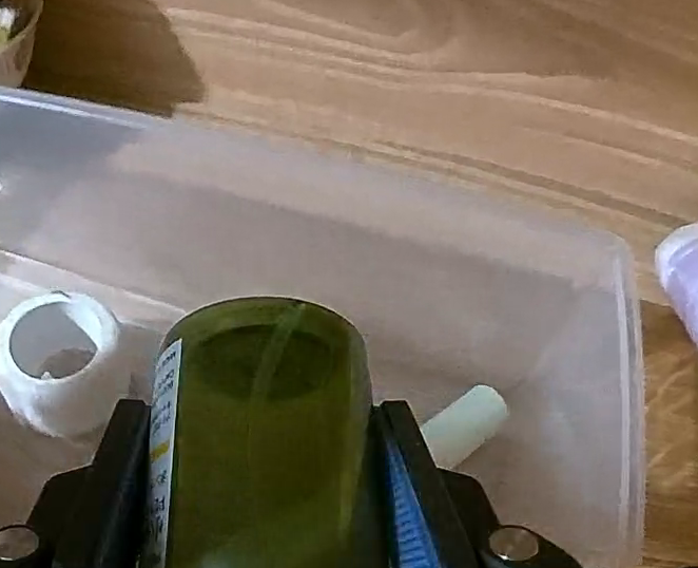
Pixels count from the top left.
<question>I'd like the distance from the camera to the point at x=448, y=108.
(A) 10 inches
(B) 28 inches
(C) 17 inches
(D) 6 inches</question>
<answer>A</answer>
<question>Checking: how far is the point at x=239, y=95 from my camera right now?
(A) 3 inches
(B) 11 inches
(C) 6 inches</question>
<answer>B</answer>
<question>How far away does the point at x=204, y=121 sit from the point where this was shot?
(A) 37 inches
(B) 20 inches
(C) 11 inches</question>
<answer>C</answer>
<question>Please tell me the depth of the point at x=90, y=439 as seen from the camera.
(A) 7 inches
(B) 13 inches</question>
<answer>A</answer>
